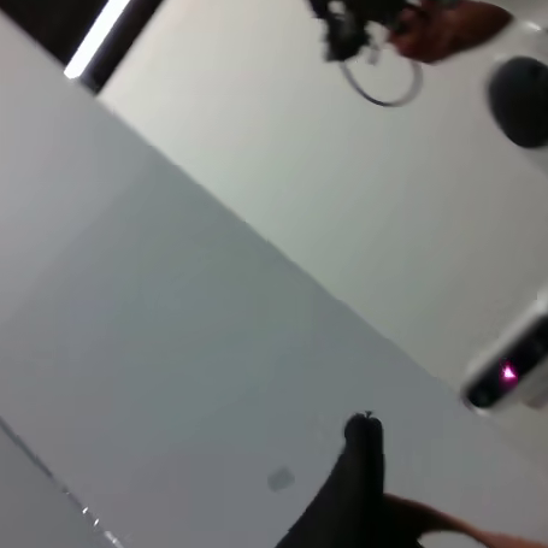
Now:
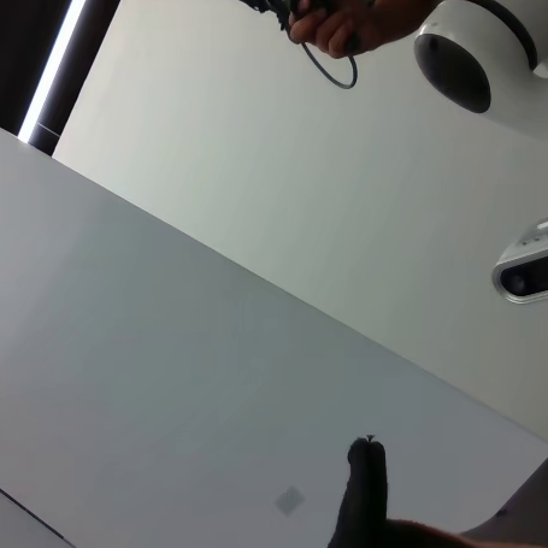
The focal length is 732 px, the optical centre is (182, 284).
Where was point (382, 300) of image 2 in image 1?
[388, 309]
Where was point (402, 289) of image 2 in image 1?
[410, 302]
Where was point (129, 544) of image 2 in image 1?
[119, 495]
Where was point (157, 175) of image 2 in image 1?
[188, 148]
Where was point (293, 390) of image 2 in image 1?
[304, 376]
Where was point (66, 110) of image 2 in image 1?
[111, 65]
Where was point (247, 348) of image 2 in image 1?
[266, 328]
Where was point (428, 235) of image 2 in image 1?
[445, 253]
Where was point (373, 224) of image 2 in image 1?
[393, 233]
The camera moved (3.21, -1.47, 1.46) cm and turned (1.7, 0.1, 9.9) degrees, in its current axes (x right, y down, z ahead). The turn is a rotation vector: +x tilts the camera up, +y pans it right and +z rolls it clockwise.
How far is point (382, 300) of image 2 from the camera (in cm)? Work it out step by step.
Same point in image 1: (388, 309)
Lens distortion: small
Without the rotation = (388, 309) rotated by (-1.7, -0.1, -9.9) degrees = (390, 295)
Shift in x = 390 - 382 = 8 px, too small to triangulate
Estimated depth: about 265.7 cm
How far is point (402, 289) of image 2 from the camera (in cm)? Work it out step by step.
Same point in image 1: (410, 302)
Lens distortion: small
Without the rotation = (410, 302) rotated by (-1.7, -0.1, -9.9) degrees = (410, 284)
Shift in x = 410 - 402 = 8 px, too small to triangulate
Estimated depth: about 263.3 cm
